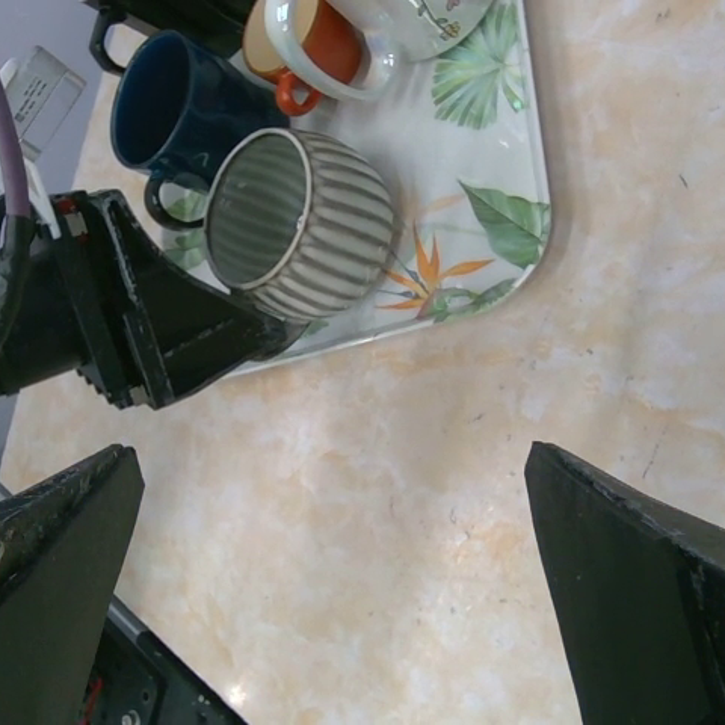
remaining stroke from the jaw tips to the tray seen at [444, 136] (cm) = 25.5
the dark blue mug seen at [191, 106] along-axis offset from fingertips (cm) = 28.0
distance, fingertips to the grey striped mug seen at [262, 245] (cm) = 23.6
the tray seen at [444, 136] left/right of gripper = right
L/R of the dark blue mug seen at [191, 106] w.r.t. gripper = left
